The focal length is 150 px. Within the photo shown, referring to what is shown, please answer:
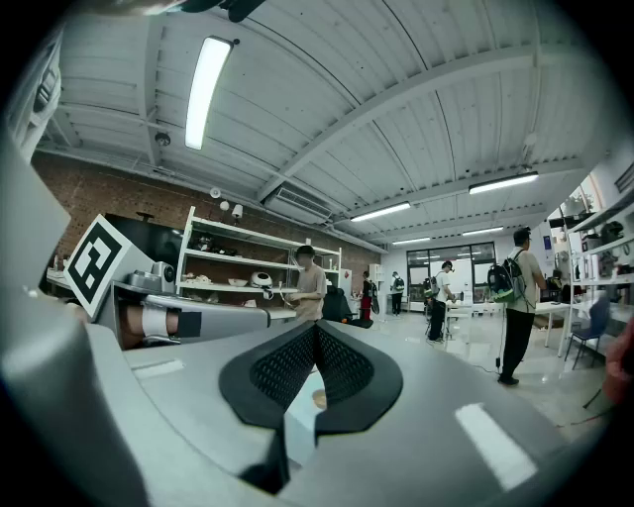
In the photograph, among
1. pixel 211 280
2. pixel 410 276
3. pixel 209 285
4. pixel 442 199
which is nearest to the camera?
pixel 209 285

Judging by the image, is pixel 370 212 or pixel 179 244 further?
pixel 370 212

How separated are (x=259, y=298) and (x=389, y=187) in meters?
3.102

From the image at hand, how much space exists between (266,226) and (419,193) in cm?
293.8

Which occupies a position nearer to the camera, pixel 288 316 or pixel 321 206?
pixel 288 316

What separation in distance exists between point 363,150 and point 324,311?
254.6 cm

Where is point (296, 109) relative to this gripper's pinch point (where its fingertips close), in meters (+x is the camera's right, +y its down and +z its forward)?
(-0.213, -1.457, 1.094)

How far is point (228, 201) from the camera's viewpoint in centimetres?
242.5

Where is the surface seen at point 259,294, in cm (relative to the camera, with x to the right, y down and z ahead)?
(-109.7, 88.7, 259.4)

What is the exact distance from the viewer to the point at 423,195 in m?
2.230

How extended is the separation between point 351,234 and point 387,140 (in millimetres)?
3670

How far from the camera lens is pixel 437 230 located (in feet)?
11.640

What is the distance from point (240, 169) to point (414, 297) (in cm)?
633.4

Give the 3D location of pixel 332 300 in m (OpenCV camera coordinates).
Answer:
(0.256, 0.980, 2.624)

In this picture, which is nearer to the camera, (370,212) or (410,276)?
(370,212)

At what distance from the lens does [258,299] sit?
2568 mm

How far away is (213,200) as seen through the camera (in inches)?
87.89

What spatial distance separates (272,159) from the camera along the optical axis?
1.951m

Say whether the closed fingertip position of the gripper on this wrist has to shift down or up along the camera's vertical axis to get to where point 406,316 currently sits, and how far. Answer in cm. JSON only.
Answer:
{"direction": "down", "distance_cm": 228.5}

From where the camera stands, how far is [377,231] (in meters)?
4.663

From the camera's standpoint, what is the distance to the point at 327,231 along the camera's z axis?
3.780 metres

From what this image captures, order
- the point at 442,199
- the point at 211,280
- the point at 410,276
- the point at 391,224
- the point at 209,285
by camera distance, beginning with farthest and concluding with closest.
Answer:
1. the point at 410,276
2. the point at 391,224
3. the point at 442,199
4. the point at 211,280
5. the point at 209,285

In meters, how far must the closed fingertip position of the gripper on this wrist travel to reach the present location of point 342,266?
4.304

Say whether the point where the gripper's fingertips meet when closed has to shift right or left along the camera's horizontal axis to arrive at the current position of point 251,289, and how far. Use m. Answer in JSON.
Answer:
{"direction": "left", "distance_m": 0.941}

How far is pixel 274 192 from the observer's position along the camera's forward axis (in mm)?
2476

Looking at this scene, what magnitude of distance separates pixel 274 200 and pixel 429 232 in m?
4.372

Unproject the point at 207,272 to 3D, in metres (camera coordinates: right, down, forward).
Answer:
(-1.741, 0.410, 2.023)
